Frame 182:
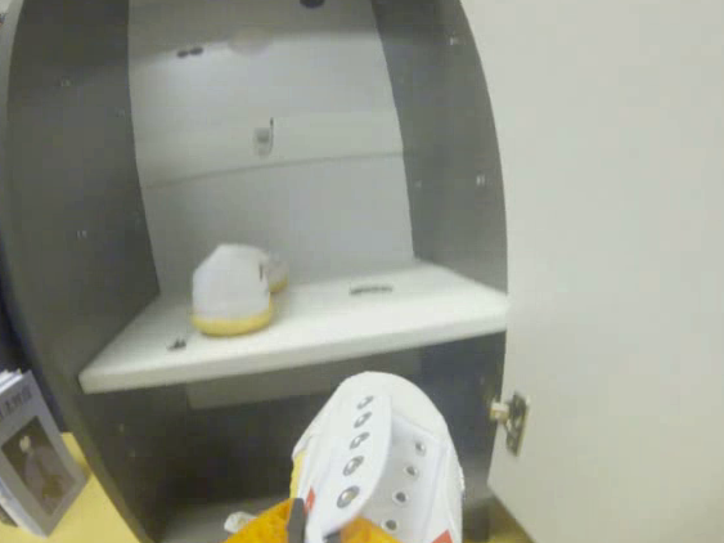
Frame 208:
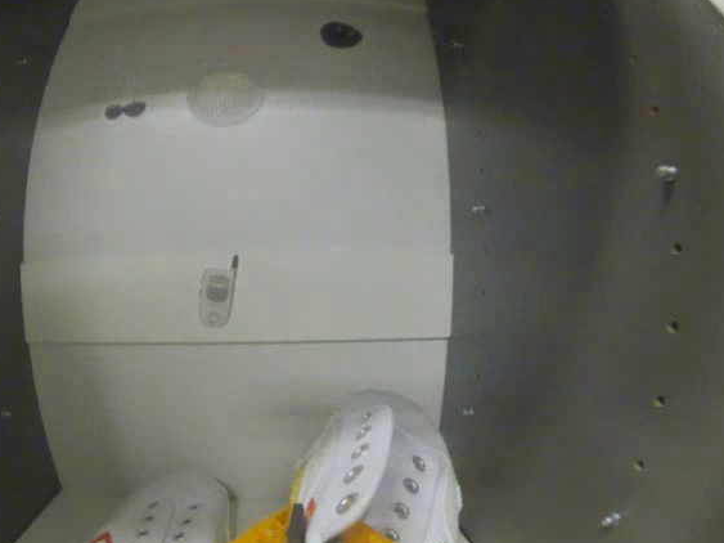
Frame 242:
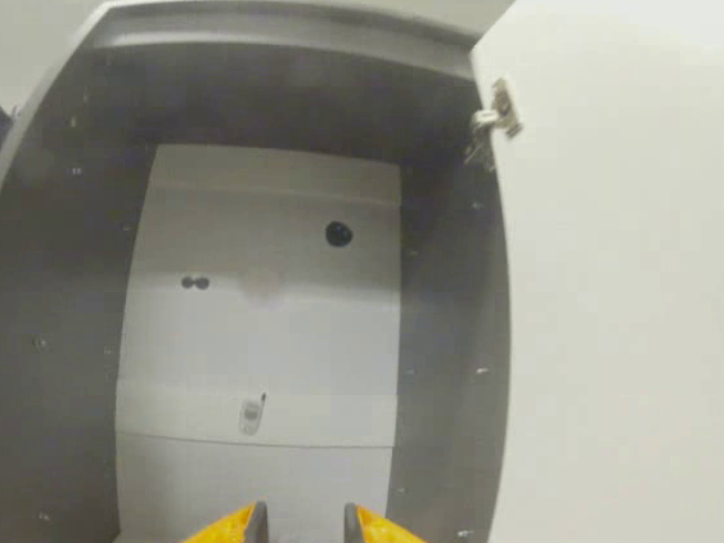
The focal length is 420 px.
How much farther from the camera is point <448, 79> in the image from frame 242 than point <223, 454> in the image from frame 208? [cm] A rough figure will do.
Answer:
7 centimeters
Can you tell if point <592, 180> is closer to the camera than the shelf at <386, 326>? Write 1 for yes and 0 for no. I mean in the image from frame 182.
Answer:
1
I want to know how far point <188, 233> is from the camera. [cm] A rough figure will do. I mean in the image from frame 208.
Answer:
27 centimeters
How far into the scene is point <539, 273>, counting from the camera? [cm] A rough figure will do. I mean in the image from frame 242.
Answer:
25 centimeters
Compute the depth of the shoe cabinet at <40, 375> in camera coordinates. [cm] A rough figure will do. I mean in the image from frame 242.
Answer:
23 centimeters
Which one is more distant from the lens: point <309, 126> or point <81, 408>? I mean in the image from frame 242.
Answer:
point <309, 126>
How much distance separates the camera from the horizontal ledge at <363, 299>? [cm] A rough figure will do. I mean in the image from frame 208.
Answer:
29 centimeters
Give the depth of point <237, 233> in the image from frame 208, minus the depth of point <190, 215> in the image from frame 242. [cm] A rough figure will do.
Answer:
-21 centimeters
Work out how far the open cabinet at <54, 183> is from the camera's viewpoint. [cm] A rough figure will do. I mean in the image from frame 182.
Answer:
24 centimeters
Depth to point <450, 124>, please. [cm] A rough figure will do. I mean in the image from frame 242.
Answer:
41 centimeters
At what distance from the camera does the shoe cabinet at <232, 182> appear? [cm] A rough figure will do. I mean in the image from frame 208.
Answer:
28 centimeters
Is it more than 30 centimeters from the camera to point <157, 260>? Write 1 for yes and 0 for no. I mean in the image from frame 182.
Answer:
1
